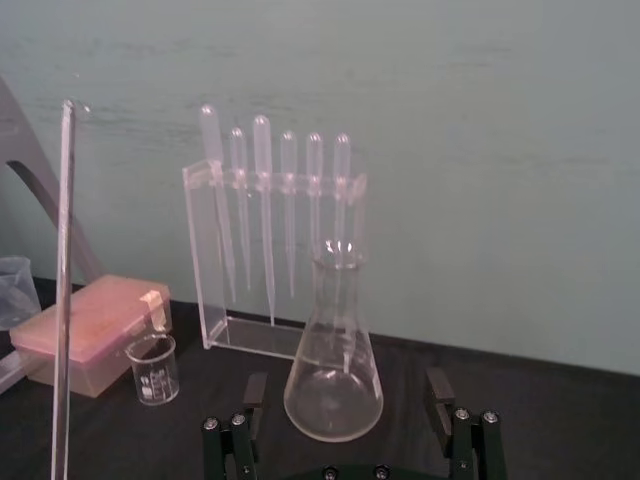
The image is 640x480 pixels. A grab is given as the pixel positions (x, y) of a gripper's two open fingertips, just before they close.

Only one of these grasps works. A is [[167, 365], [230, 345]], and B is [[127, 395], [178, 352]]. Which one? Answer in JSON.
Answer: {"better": "B", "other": "finger_hits_object"}

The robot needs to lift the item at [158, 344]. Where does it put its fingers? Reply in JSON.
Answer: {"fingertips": [[120, 384], [190, 362]]}

